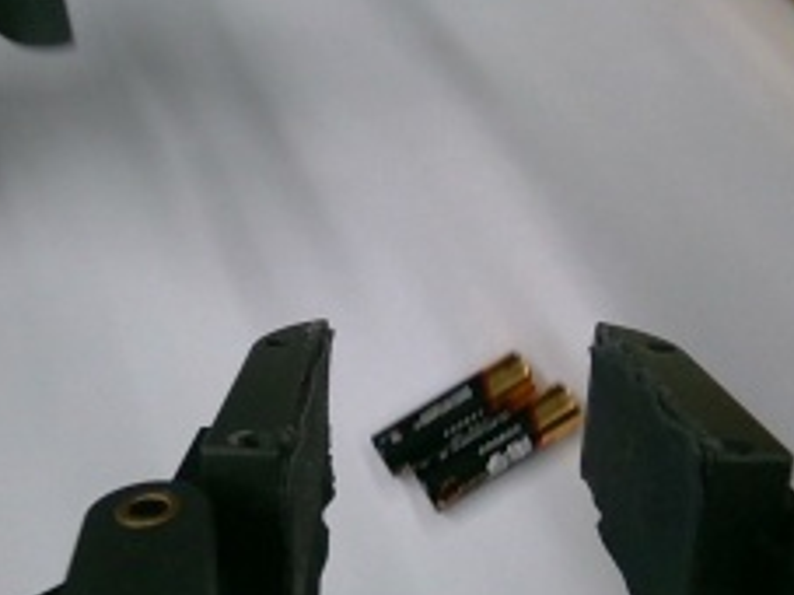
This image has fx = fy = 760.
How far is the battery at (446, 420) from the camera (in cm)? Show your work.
Actual size ~ 4.8 cm
Edges: (382, 458), (530, 371)
Size in pixels = sqrt((530 - 382)**2 + (458 - 371)**2) = 172 px
Depth = focal length * actual size / size in pixels = 760 * 4.8 / 172 = 21.2 cm
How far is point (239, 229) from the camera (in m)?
0.28
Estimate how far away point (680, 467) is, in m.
0.07
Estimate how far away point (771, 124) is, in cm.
25.0
